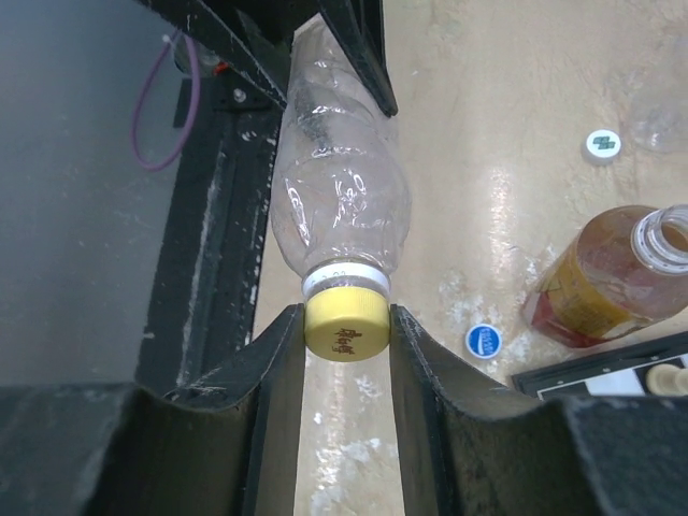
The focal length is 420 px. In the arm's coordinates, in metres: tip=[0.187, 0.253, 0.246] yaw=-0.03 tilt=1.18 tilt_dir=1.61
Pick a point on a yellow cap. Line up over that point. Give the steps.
Yellow cap: pixel (347, 317)
Where the gripper would land: (348, 315)
Offset right in the picture ≈ 0.003 m
Offset up in the picture ≈ -0.005 m
Picture right, in the arm's axes = (cos(yaw), sin(yaw)) = (cos(-0.03), sin(-0.03)) = (1.000, -0.030)
Picture up, in the arm's axes = (-sin(yaw), cos(yaw)) = (0.030, 1.000)
Move = offset right · picture right + offset up · picture up = 0.003 · (1.000, -0.030) + (-0.005) · (0.030, 1.000) = (0.003, -0.005) m
Goal = tip + move = (0.187, 0.253) + (0.003, -0.005) = (0.190, 0.248) m
Distance to move = √(0.003² + (-0.005)²) = 0.006 m
Already lined up (within 0.02 m)? 0.006 < 0.02, so yes
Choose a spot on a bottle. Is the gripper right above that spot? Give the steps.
Bottle: pixel (617, 282)
Where the gripper would land: (348, 315)
Offset right in the picture ≈ 0.125 m
Offset up in the picture ≈ 0.028 m
Picture right, in the arm's axes = (cos(yaw), sin(yaw)) = (cos(-0.03), sin(-0.03)) = (1.000, -0.030)
Picture up, in the arm's axes = (-sin(yaw), cos(yaw)) = (0.030, 1.000)
Move = offset right · picture right + offset up · picture up = 0.125 · (1.000, -0.030) + 0.028 · (0.030, 1.000) = (0.126, 0.024) m
Goal = tip + move = (0.187, 0.253) + (0.126, 0.024) = (0.313, 0.277) m
Distance to move = √(0.126² + 0.024²) = 0.128 m
Lined up (within 0.02 m)? 0.128 ≥ 0.02, so no
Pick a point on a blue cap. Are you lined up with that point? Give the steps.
Blue cap: pixel (484, 339)
Where the gripper would land: (348, 315)
Offset right in the picture ≈ 0.074 m
Offset up in the picture ≈ 0.017 m (measured in the arm's xy plane; from this camera angle, the point appears below the landing spot)
Picture right, in the arm's axes = (cos(yaw), sin(yaw)) = (cos(-0.03), sin(-0.03)) = (1.000, -0.030)
Picture up, in the arm's axes = (-sin(yaw), cos(yaw)) = (0.030, 1.000)
Move = offset right · picture right + offset up · picture up = 0.074 · (1.000, -0.030) + 0.017 · (0.030, 1.000) = (0.075, 0.015) m
Goal = tip + move = (0.187, 0.253) + (0.075, 0.015) = (0.262, 0.268) m
Distance to move = √(0.075² + 0.015²) = 0.076 m
Lined up (within 0.02 m)? 0.076 ≥ 0.02, so no
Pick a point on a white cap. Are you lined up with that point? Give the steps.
White cap: pixel (600, 147)
Where the gripper would land: (348, 315)
Offset right in the picture ≈ 0.189 m
Offset up in the picture ≈ 0.185 m
Picture right, in the arm's axes = (cos(yaw), sin(yaw)) = (cos(-0.03), sin(-0.03)) = (1.000, -0.030)
Picture up, in the arm's axes = (-sin(yaw), cos(yaw)) = (0.030, 1.000)
Move = offset right · picture right + offset up · picture up = 0.189 · (1.000, -0.030) + 0.185 · (0.030, 1.000) = (0.195, 0.179) m
Goal = tip + move = (0.187, 0.253) + (0.195, 0.179) = (0.382, 0.432) m
Distance to move = √(0.195² + 0.179²) = 0.265 m
Lined up (within 0.02 m)? 0.265 ≥ 0.02, so no
